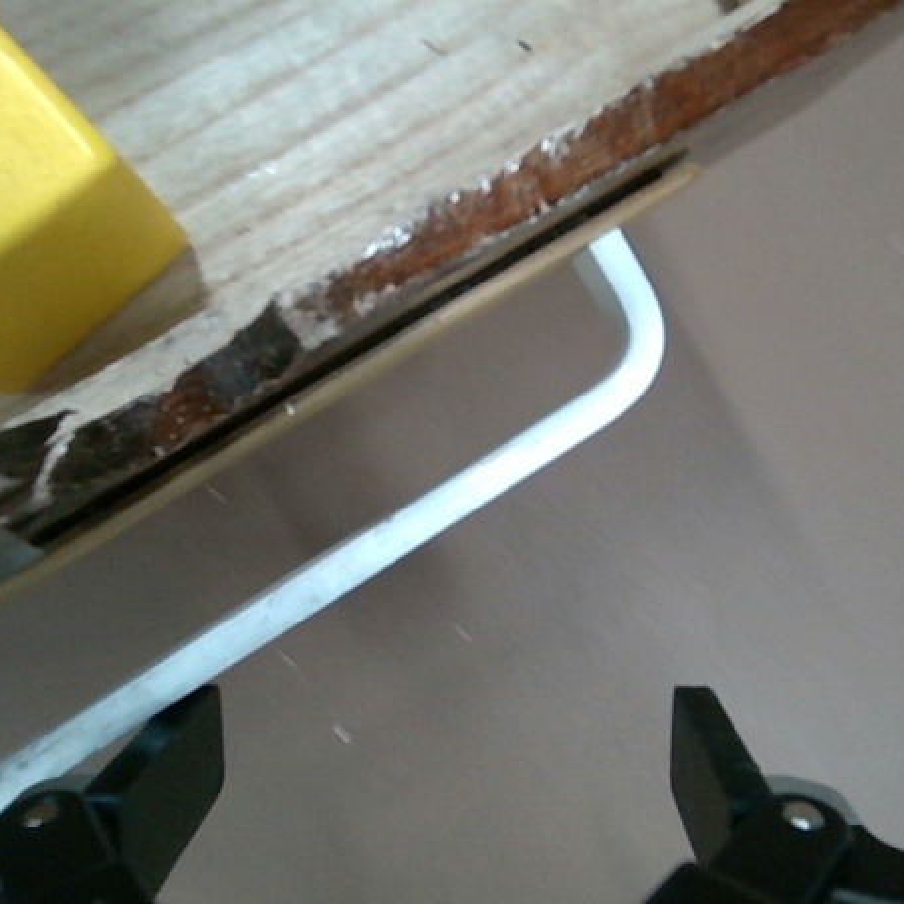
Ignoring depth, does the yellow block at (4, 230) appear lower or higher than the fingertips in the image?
Higher.

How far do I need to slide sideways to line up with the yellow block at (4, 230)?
Left 2.1 in.

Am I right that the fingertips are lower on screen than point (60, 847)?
No.

